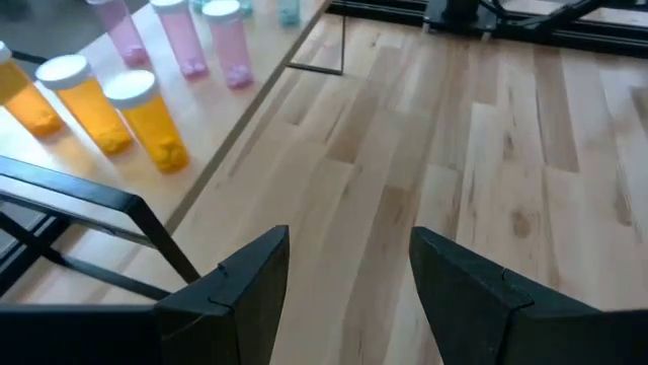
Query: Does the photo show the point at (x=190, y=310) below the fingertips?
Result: Yes.
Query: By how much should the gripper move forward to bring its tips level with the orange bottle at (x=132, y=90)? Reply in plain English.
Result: In the pointing direction, the distance still to close between the jaws and the orange bottle at (x=132, y=90) is 79 mm.
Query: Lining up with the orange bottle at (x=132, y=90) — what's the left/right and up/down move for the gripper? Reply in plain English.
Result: Aiming the tool tip at the orange bottle at (x=132, y=90) without moving forward requires 112 mm left and 44 mm up.
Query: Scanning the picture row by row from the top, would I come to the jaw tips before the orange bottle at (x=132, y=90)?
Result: No.
